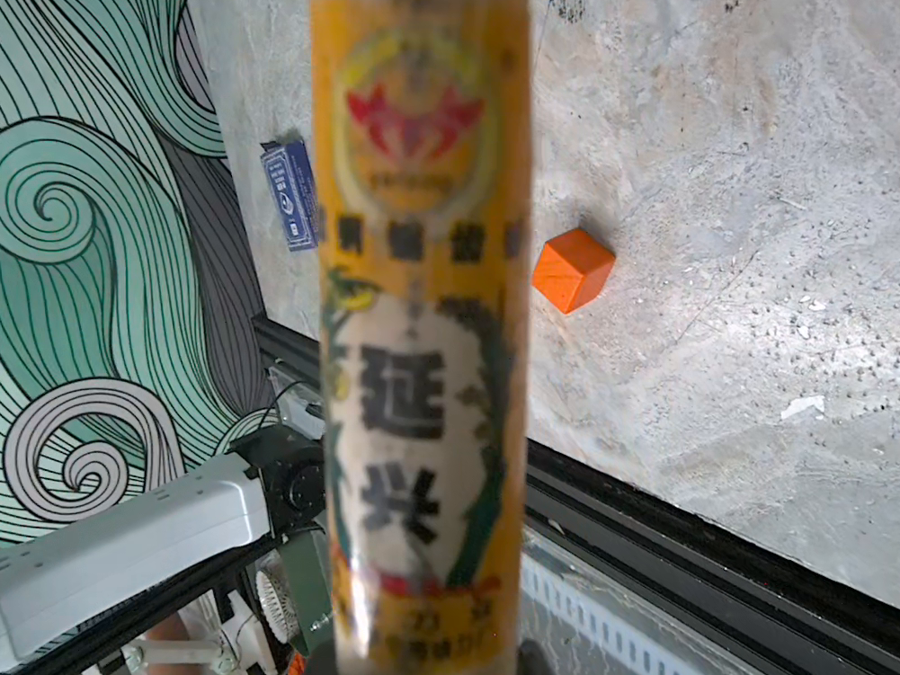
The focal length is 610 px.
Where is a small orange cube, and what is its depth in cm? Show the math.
Position in the image: (575, 265)
Edges: (548, 298), (595, 240)
Apparent size = √((595 − 548)² + (298 − 240)²) = 75 px
Physical size ≈ 3.9 cm
Distance = focal length × physical size / apparent size = 610 × 3.9 / 75 = 31.7 cm
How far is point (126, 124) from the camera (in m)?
0.689
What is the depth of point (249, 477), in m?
0.486
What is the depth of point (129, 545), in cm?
42.9
